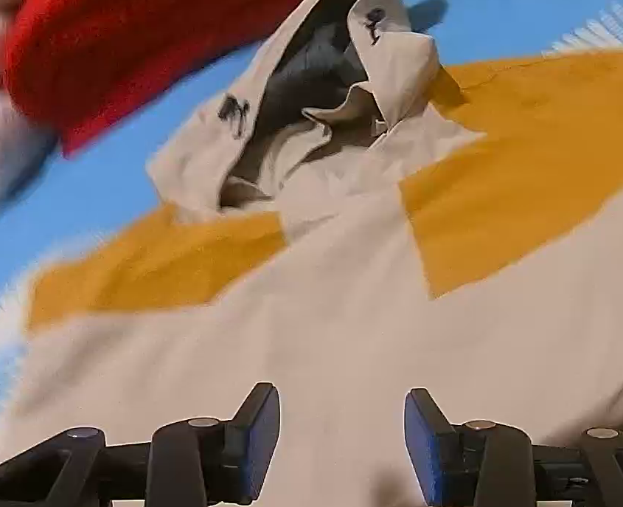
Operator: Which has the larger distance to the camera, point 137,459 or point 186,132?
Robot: Point 186,132
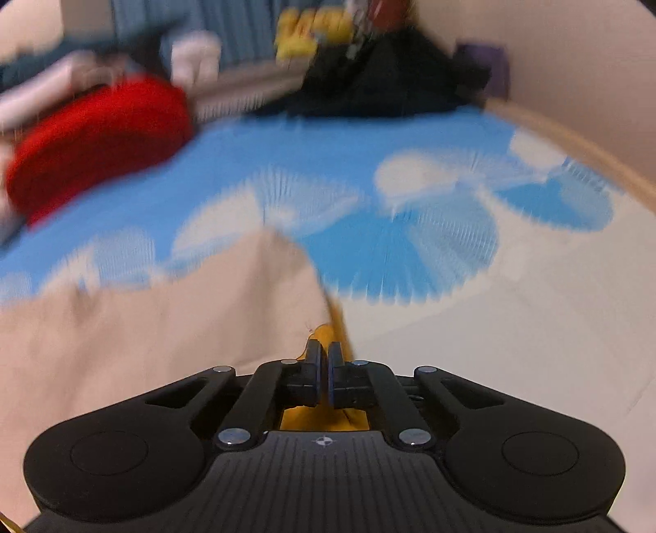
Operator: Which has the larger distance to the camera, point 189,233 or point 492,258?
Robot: Point 189,233
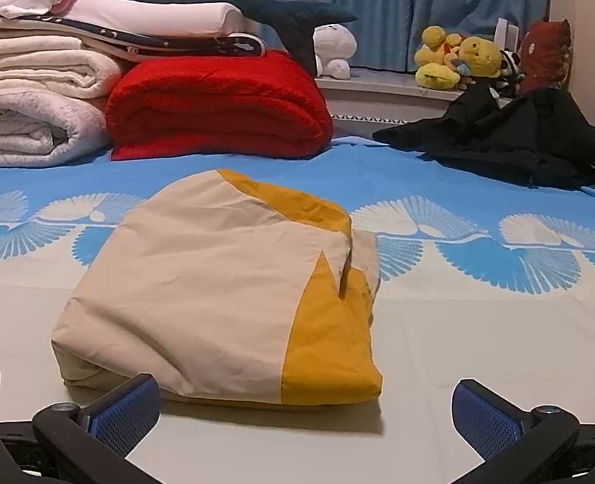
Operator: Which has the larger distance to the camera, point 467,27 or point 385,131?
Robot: Point 467,27
